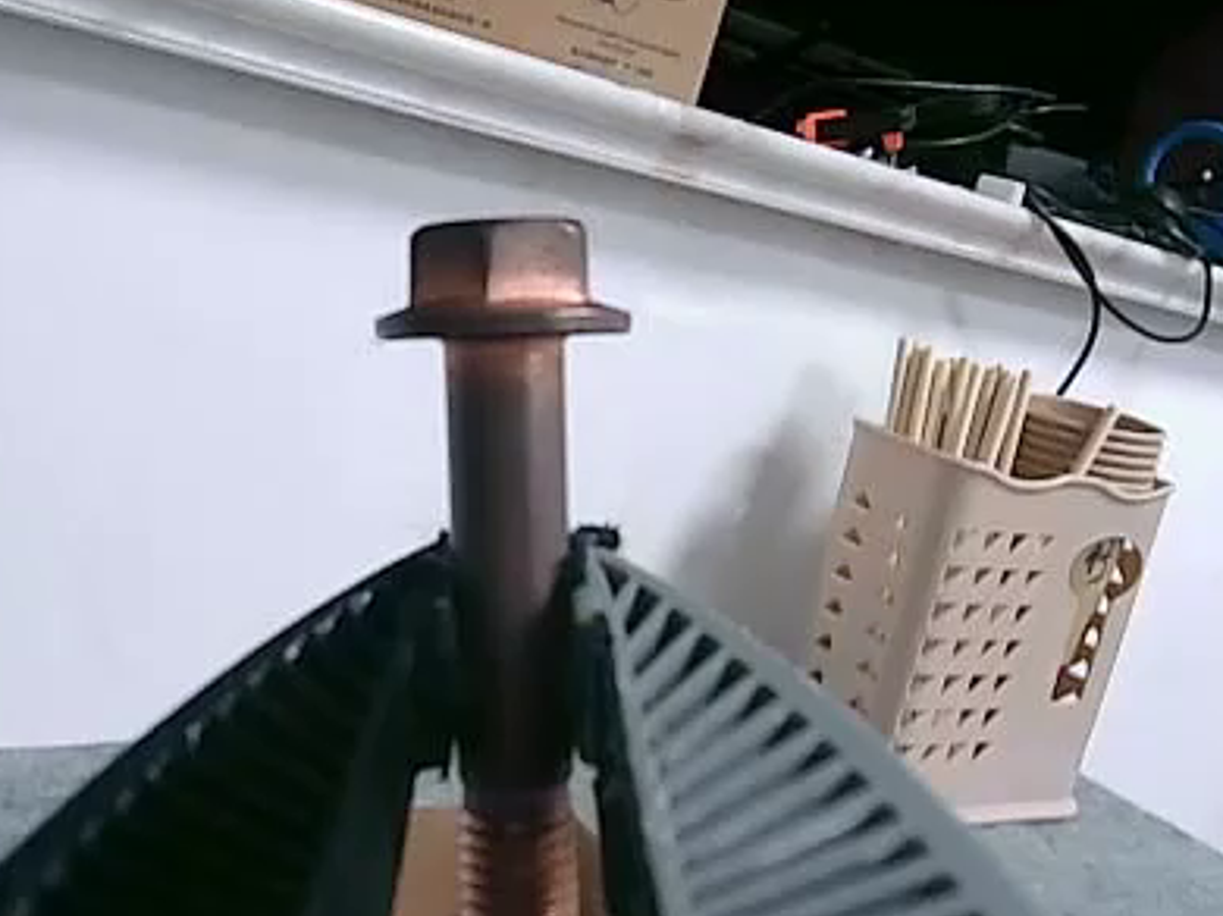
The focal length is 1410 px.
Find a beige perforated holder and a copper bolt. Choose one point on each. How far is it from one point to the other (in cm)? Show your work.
Beige perforated holder: pixel (976, 591), depth ≈ 60.7 cm
Copper bolt: pixel (497, 287), depth ≈ 11.2 cm
Offset across the image ≈ 21.2 cm
Depth offset = 60.7 − 11.2 = 49.5 cm
Straight-line distance = √(offset across the image² + depth offset²) = √(21.2² + 49.5²) = 53.8 cm
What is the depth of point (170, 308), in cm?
50.1
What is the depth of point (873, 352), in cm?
72.3
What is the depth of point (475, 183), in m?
0.563
